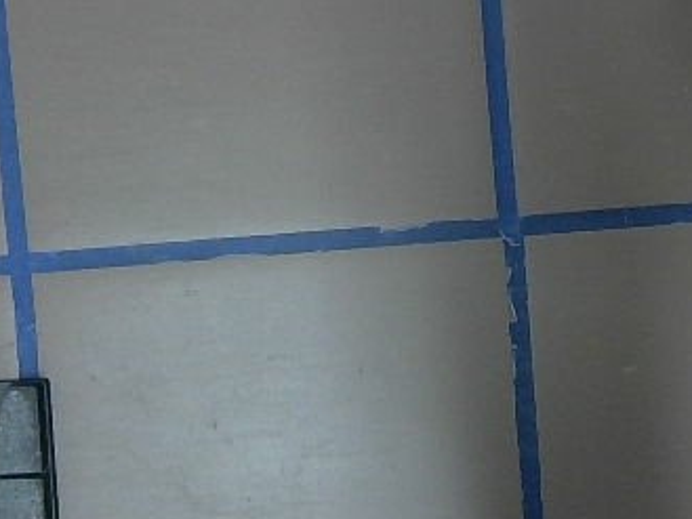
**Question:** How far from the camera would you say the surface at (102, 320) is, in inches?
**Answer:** Approximately 19.0 inches.

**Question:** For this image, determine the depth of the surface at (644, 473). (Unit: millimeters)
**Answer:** Maybe 475 millimeters.

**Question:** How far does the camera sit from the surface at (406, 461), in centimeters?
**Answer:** Estimated at 48.1 centimeters.

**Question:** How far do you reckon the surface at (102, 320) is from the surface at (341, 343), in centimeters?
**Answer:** I'd say 11.7 centimeters.

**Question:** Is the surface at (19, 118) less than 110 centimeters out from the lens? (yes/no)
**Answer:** Yes.

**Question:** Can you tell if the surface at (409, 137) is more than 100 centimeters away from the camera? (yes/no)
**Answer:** No.

